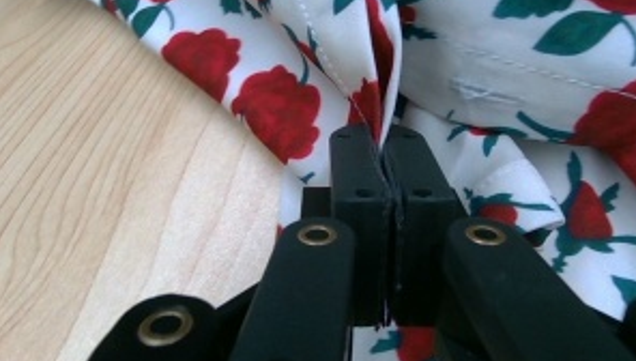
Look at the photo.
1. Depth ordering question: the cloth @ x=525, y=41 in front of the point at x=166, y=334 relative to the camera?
No.
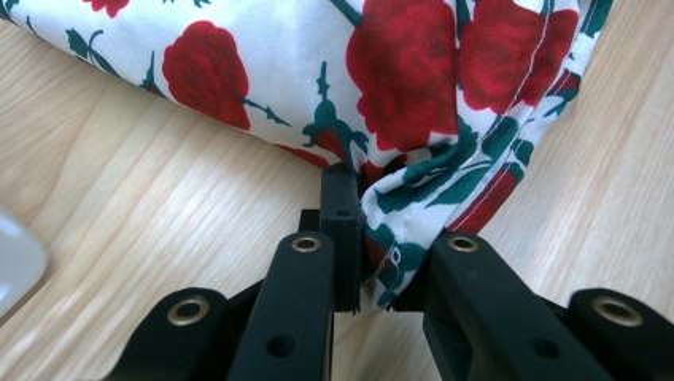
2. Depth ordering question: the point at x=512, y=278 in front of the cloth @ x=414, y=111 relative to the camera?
Yes.
